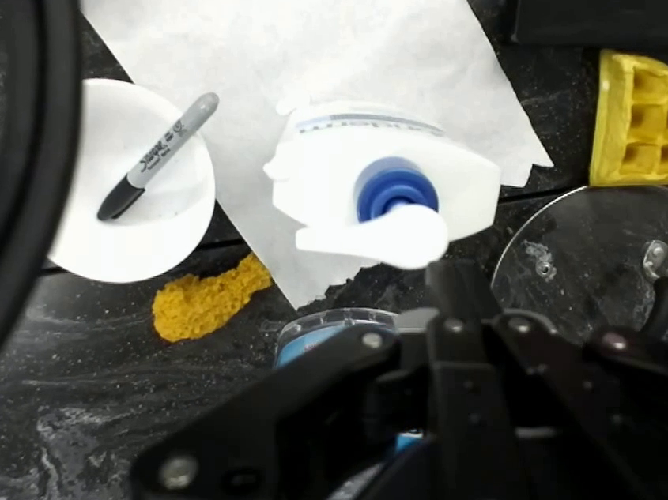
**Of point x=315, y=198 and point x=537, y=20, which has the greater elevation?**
Point x=315, y=198

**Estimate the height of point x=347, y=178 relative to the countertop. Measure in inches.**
Approximately 5.6 inches

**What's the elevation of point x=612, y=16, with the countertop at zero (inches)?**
Approximately 1.1 inches

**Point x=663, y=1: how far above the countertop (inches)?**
Approximately 1.1 inches

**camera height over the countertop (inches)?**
Approximately 14.8 inches

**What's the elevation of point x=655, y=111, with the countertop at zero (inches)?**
Approximately 1.3 inches

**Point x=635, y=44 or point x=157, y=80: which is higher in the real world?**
Point x=635, y=44

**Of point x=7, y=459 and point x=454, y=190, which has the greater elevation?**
Point x=454, y=190

